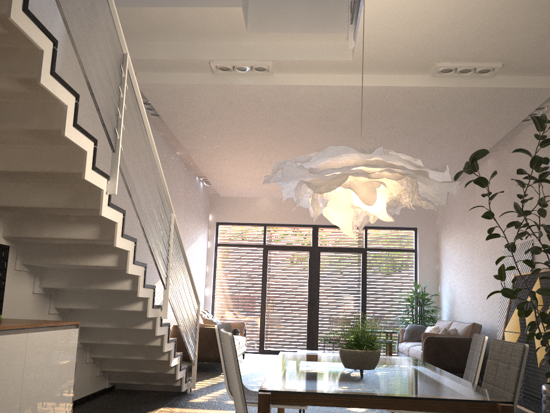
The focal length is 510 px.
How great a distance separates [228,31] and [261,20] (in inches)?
13.7

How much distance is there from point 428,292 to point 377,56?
23.4 feet

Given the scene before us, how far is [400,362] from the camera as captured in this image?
329 cm

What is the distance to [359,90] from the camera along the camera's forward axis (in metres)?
5.64

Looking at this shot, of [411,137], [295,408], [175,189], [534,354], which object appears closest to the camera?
[295,408]

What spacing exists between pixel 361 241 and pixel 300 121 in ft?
17.8

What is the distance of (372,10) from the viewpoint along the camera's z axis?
172 inches

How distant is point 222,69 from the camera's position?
18.1 feet

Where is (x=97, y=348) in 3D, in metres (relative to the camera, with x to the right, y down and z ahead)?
(-1.85, 1.48, 5.23)

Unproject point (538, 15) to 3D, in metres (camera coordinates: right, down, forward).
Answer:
(2.22, -1.60, 4.35)

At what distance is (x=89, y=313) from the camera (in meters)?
4.72

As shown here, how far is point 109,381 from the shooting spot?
5.73m

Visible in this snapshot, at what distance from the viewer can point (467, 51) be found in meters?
4.98

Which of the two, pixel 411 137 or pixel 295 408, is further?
pixel 411 137

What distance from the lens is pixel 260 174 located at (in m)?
9.29

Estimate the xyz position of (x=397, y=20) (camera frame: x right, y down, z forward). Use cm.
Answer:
(107, -162, 450)

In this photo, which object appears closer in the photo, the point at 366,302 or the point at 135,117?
the point at 135,117

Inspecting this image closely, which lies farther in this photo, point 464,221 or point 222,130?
point 464,221

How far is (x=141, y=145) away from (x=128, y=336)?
2.06 m

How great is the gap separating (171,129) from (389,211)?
4470mm

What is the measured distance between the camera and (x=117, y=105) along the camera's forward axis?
3.43m

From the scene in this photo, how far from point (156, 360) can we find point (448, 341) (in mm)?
4454

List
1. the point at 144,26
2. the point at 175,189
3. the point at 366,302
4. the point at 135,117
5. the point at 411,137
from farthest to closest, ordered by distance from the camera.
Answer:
1. the point at 366,302
2. the point at 175,189
3. the point at 411,137
4. the point at 144,26
5. the point at 135,117
